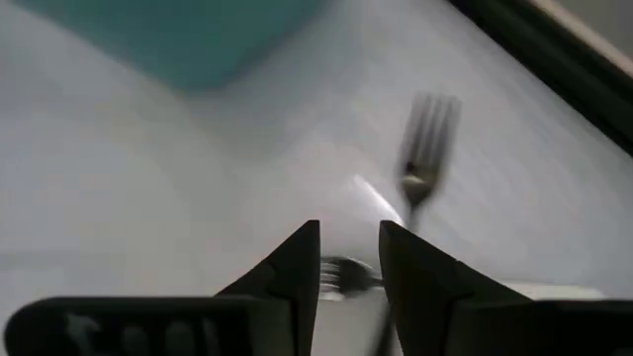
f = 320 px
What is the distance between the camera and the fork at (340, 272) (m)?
0.181 m

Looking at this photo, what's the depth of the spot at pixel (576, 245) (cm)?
16.9 cm

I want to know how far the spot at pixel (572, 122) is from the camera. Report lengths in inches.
7.2 in

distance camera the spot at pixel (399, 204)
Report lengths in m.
0.186 m

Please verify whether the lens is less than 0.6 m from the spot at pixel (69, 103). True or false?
True

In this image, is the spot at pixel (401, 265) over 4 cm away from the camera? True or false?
True

